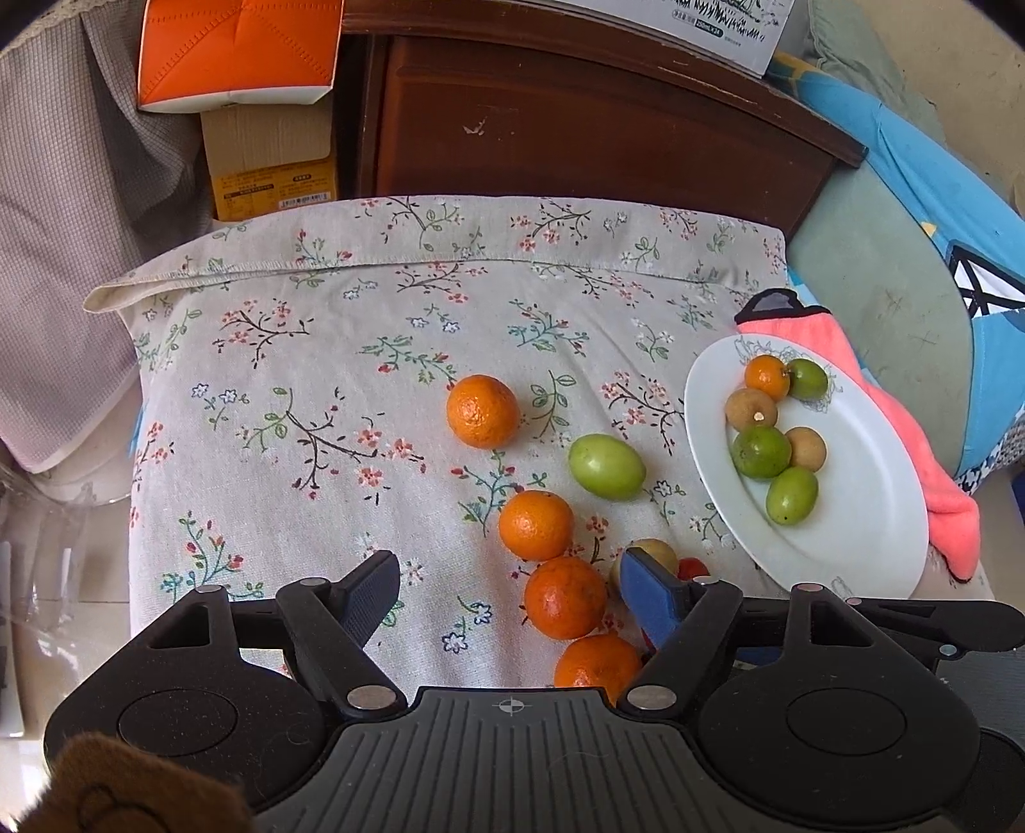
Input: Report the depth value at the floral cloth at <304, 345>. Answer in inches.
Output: around 9.2 in
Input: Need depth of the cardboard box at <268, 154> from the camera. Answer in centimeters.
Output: around 33.2 cm
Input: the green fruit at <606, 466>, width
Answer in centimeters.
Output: around 3.6 cm
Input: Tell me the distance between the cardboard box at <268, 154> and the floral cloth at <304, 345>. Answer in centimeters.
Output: around 25.5 cm
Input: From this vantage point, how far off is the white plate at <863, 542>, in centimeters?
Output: around 22.8 cm
